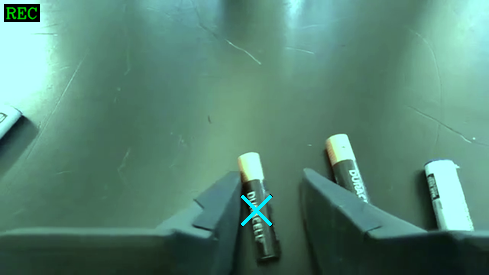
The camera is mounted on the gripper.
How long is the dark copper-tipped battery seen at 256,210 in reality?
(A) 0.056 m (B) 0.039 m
(B)
